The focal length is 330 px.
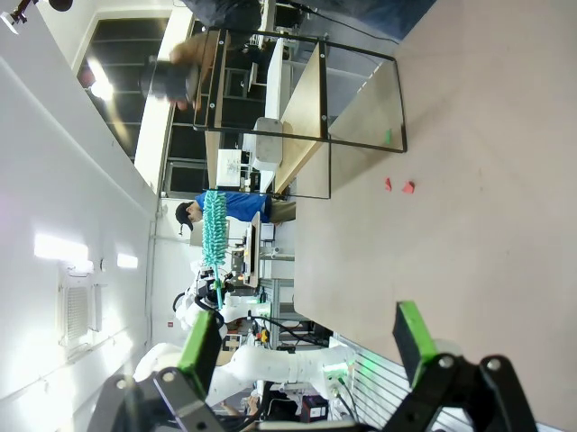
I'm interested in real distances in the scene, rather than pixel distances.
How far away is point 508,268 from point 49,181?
2.79 meters

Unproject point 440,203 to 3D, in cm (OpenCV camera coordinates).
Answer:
(22.0, -2.8, 43.8)

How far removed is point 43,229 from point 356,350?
2.40 meters

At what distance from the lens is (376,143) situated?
0.65 m

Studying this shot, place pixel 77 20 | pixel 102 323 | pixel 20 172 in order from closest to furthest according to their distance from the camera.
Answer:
pixel 20 172
pixel 102 323
pixel 77 20

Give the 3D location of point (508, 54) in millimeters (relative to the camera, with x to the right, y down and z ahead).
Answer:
(263, -202, 287)

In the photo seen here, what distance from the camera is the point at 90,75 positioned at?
15.064 feet

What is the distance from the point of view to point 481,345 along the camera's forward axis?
12.82 inches

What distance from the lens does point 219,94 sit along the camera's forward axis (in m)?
0.47

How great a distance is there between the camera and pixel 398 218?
0.56 metres

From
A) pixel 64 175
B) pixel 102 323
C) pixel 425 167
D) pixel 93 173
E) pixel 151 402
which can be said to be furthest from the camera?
pixel 102 323

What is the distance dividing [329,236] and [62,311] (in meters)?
2.60

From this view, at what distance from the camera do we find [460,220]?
1.291 ft

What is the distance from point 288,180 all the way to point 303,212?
46.4cm

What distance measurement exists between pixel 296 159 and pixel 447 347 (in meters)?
0.58

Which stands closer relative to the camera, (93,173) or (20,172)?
(20,172)

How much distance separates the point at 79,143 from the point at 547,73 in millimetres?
3169

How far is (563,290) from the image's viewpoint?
0.22 meters

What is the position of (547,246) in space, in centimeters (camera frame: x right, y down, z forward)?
(25.7, 2.3, 24.9)

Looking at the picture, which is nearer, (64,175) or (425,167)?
(425,167)

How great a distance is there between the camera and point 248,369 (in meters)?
0.93

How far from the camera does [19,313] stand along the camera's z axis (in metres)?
1.63

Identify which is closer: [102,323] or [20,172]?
[20,172]
